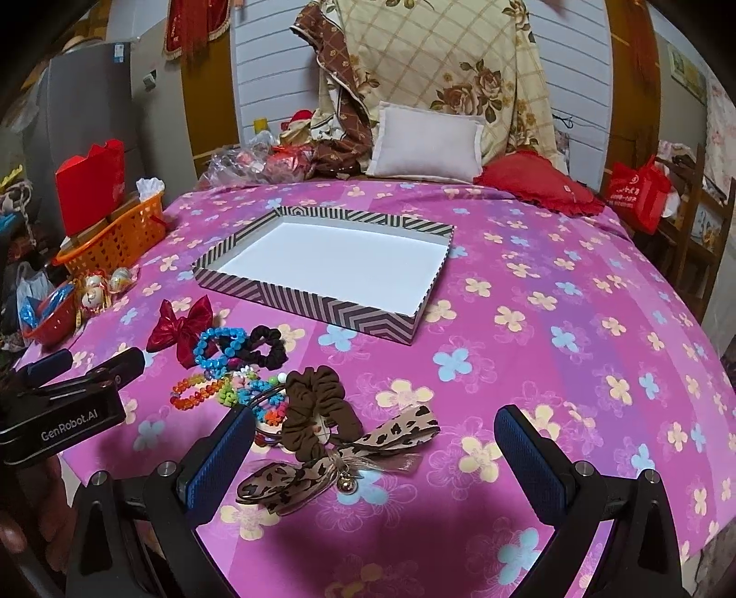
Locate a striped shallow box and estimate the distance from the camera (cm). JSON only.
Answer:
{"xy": [303, 304], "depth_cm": 29.2}

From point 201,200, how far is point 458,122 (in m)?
0.96

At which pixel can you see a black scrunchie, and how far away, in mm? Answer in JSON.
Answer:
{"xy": [266, 347], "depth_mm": 276}

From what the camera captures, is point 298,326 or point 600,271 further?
point 600,271

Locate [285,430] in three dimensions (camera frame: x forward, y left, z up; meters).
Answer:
(0.185, 0.060, -0.073)

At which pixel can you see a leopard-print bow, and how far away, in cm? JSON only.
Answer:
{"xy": [330, 465], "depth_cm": 17.0}

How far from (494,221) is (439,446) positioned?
1.592 feet

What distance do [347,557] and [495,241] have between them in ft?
1.59

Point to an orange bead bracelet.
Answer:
(198, 394)

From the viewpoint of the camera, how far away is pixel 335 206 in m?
0.57

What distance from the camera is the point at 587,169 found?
0.88 m

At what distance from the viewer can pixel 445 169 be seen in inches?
33.09

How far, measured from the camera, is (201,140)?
1.06m

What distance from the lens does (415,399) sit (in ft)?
0.75

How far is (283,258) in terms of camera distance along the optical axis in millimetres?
406

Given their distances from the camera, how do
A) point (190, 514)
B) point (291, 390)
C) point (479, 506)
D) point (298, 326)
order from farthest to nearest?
point (298, 326), point (291, 390), point (479, 506), point (190, 514)

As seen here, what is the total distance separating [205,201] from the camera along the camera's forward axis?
694 mm

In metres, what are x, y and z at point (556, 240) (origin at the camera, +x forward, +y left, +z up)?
(0.463, -0.374, 0.174)

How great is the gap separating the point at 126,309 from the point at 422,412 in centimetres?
48.0

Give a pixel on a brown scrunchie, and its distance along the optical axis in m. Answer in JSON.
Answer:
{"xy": [317, 405], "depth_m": 0.193}

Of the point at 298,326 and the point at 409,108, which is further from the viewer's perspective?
the point at 409,108

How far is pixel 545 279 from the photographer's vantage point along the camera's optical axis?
14.12 inches

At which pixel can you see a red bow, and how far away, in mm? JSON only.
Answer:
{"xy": [181, 324], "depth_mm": 276}
